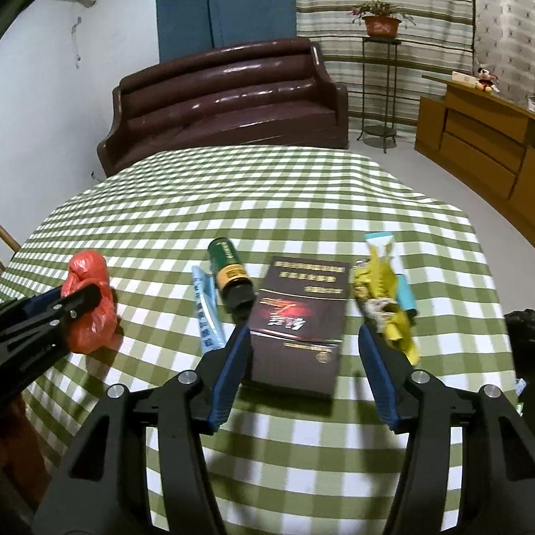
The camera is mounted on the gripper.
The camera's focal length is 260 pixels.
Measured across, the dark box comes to 0.05 m.
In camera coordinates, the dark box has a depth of 0.14 m.
